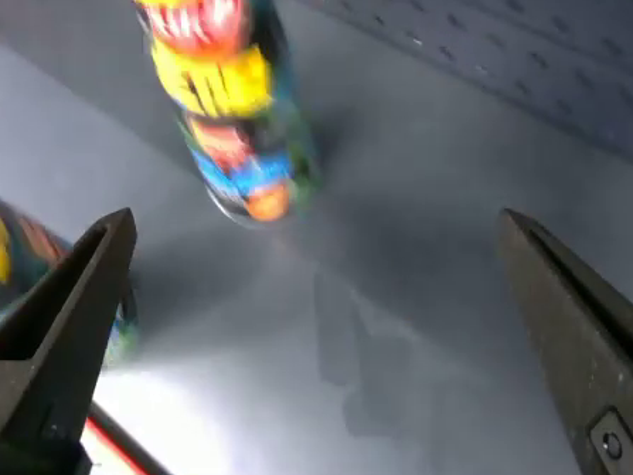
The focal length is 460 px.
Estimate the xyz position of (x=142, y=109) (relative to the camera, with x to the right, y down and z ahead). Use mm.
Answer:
(-119, -87, 308)

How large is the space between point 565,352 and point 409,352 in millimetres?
154

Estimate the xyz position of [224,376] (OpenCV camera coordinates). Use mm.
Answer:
(-49, 74, 241)

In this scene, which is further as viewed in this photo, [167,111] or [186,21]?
[167,111]

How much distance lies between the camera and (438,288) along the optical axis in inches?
10.18

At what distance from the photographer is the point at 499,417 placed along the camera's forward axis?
235 mm

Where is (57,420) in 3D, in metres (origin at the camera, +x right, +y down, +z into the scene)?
(-0.045, 0.032, 0.077)

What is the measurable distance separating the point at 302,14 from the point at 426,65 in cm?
9.7

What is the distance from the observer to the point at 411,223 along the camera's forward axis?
273 mm

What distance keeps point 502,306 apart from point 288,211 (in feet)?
0.420

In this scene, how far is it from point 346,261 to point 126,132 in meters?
0.170

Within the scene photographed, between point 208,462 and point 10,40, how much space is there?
13.32 inches

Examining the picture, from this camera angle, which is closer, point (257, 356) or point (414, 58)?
point (257, 356)

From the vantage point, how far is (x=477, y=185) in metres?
0.282

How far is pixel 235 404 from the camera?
23.6 centimetres

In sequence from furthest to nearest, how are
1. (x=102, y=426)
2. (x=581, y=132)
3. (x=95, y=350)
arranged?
(x=581, y=132)
(x=102, y=426)
(x=95, y=350)

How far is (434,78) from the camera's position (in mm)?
310

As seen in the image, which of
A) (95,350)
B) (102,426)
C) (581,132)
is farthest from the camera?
(581,132)

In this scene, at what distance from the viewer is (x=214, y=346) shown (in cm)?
24.6

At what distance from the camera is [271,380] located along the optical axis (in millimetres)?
240

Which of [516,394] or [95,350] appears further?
[516,394]

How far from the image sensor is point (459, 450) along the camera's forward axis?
229 mm

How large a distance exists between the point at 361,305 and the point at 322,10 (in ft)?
0.695
